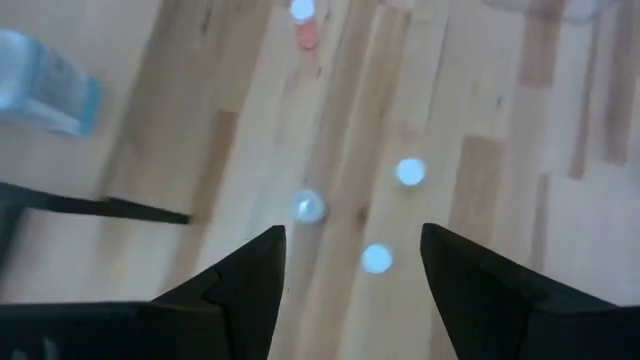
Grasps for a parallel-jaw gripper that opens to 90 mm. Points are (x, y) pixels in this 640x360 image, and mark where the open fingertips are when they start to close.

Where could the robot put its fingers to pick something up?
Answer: [[388, 162], [421, 193]]

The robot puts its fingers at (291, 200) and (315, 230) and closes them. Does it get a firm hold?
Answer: Yes

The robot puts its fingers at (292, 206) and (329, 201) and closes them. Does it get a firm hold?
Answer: Yes

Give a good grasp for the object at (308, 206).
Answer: [[289, 208], [332, 208]]

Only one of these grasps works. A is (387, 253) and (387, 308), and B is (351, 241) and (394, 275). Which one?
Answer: B

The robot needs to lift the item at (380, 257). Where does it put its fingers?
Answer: [[351, 257], [396, 257]]

